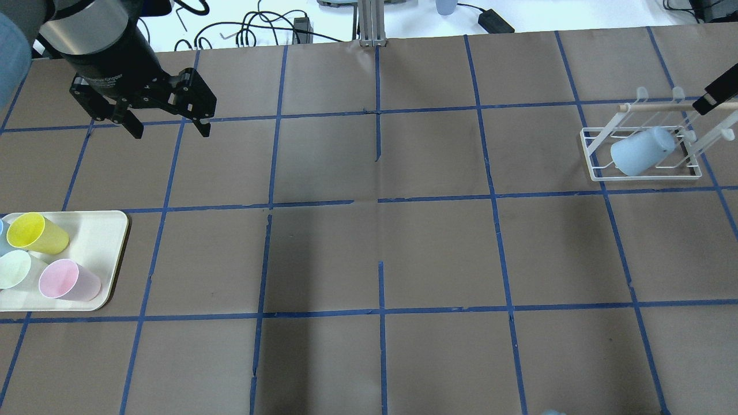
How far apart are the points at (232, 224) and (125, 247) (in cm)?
23.2
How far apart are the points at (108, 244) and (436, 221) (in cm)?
70.9
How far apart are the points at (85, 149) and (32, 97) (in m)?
0.250
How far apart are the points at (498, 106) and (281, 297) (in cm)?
66.1
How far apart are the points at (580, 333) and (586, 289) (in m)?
0.086
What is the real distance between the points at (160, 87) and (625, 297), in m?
0.849
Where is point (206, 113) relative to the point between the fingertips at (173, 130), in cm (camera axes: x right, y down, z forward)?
6.7, -1.1, -5.4
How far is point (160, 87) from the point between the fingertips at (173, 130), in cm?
10.2
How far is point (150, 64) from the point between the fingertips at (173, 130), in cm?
13.2
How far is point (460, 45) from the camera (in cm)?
105.0
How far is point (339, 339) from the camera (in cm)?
76.9
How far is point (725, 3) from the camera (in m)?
1.065
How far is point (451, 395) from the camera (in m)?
0.716
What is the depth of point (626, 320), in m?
0.752
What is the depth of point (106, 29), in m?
0.367
